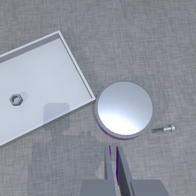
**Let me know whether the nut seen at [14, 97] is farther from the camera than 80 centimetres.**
no

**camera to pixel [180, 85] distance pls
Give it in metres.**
Estimated at 0.340 metres.

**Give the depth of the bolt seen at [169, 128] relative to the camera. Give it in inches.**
Estimated at 12.2 inches.

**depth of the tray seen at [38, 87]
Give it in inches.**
That's 13.3 inches.

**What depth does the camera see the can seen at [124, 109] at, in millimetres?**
The can seen at [124, 109] sits about 293 millimetres away.

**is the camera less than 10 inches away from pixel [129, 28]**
no

